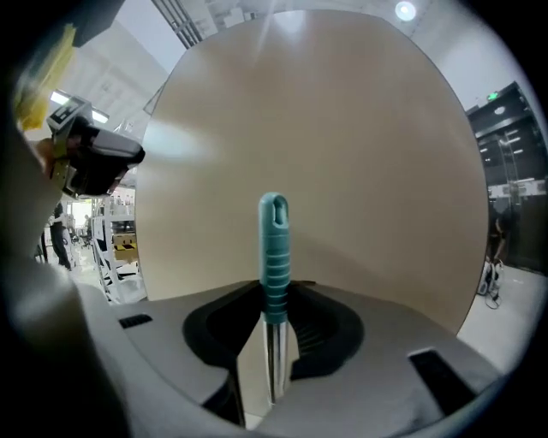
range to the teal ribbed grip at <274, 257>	9.0cm
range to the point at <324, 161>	16.1cm
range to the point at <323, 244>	16.1cm
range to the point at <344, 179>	15.7cm
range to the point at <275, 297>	8.9cm
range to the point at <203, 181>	19.3cm
